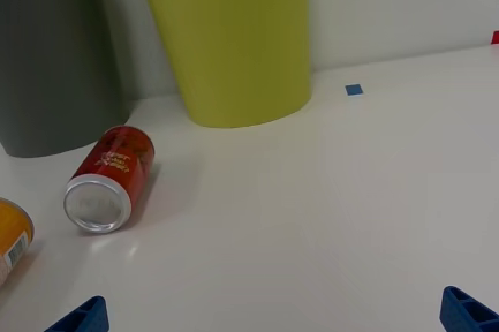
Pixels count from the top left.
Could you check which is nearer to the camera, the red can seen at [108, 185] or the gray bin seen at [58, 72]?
Measured from the camera, the closer of the red can seen at [108, 185] and the gray bin seen at [58, 72] is the red can.
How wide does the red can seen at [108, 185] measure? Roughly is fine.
To grasp the red can seen at [108, 185], the gripper must open about 49 millimeters.
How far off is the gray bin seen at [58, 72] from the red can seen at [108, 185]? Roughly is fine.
The direct distance between the red can seen at [108, 185] and the gray bin seen at [58, 72] works out to 233 millimeters.
